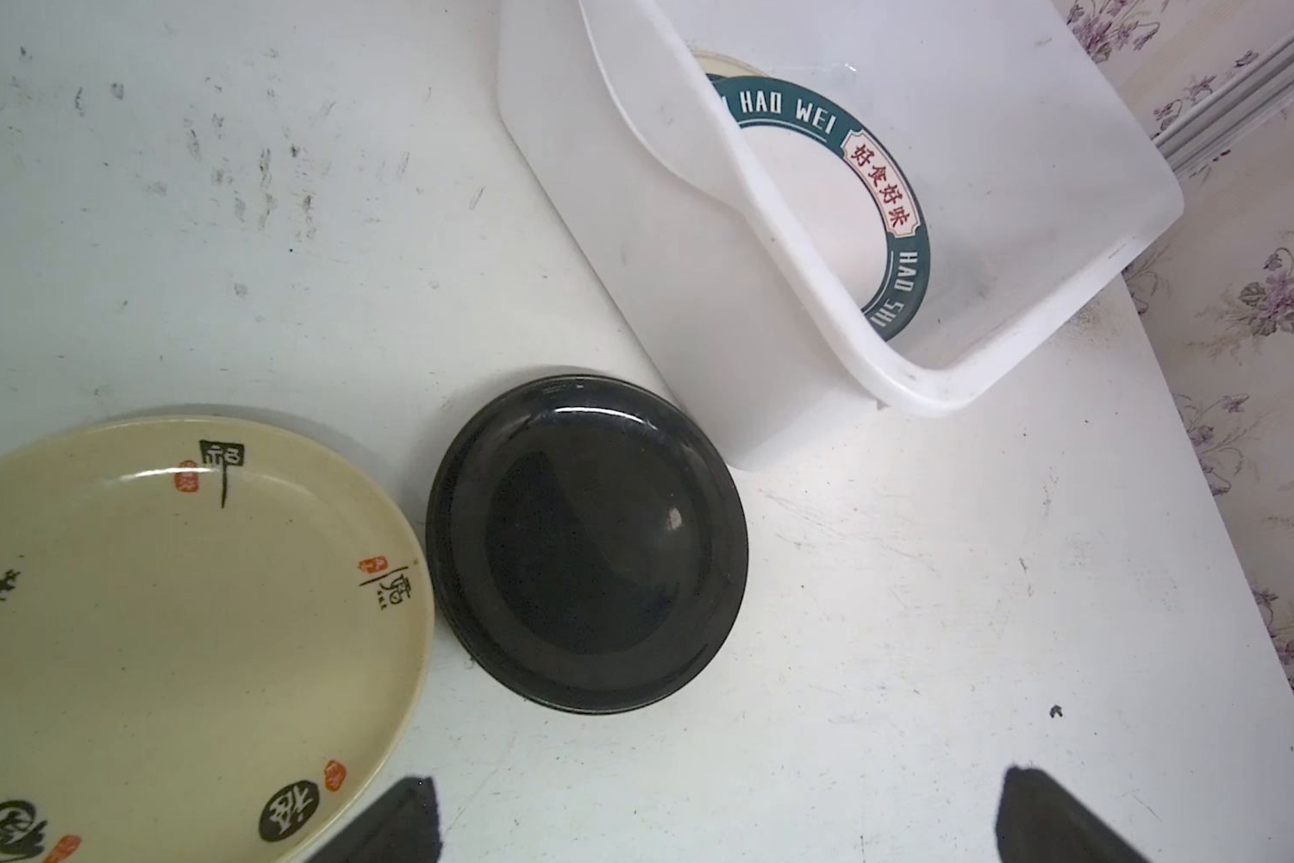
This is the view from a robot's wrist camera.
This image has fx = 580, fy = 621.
Input: Can I get the width of the black plate located at 583,519? Answer in a sentence.
Output: From the image, the width of the black plate located at 583,519 is estimated at 14.7 cm.
Input: Which has the larger depth value, the black plate located at 583,519 or the plastic bin located at 945,53? Answer in a sentence.
Output: Between the plastic bin located at 945,53 and the black plate located at 583,519, the one that lies farther from the camera is the plastic bin.
Input: If you stretched a string from the plastic bin located at 945,53 straight to the cream plate located at 175,613, how long would it be? Answer in a sentence.
Output: Measured point to point, the plastic bin located at 945,53 and the cream plate located at 175,613 are 60.7 cm apart.
